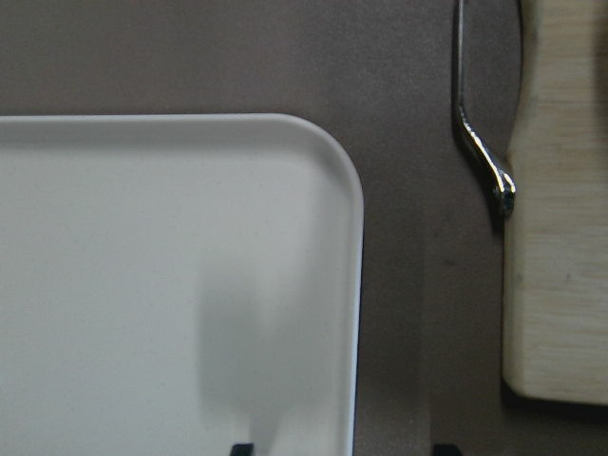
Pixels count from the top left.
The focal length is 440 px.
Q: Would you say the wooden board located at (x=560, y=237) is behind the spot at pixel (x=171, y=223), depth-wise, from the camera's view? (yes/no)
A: no
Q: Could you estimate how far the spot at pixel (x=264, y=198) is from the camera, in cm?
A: 16.9 cm
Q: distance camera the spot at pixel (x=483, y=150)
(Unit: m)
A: 0.149 m
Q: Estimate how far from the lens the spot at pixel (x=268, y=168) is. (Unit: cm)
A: 16.9 cm
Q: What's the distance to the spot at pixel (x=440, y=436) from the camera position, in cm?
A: 15.1 cm
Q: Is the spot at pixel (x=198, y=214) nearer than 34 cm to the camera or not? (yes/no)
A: yes
